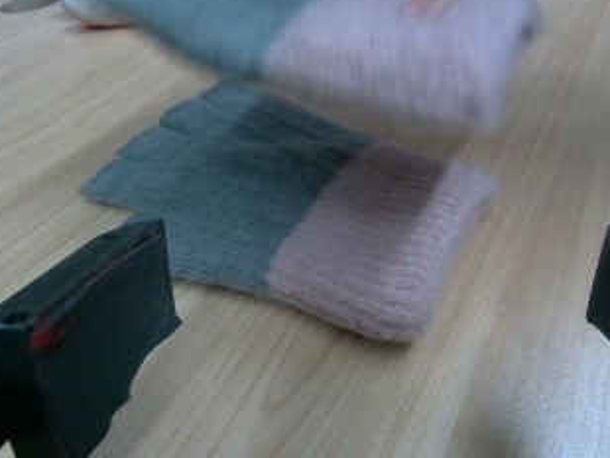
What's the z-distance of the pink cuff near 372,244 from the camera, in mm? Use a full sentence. In camera coordinates, the pink cuff near 372,244 has a depth of 145 mm.
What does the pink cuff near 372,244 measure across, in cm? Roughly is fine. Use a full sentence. The real width of the pink cuff near 372,244 is roughly 5 cm.
